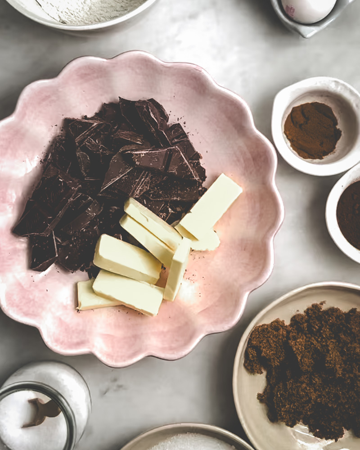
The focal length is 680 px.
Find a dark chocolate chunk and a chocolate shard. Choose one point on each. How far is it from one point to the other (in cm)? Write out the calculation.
Dark chocolate chunk: at (47, 203), depth: about 59.8 cm
Chocolate shard: at (164, 162), depth: about 59.7 cm
Difference in the image plane: about 10.9 cm
Depth difference = 59.8 - 59.7 = 0.1 cm
Total distance = sqrt(difference in the image plane^2 + depth difference^2) = sqrt(10.9^2 + 0.1^2) = 10.9 cm
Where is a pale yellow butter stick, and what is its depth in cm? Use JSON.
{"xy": [128, 292], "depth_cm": 60.6}
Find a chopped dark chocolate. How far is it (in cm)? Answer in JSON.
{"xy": [107, 182], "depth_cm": 58.9}
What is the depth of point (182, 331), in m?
0.62
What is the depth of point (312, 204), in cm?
66.6
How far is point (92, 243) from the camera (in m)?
0.61
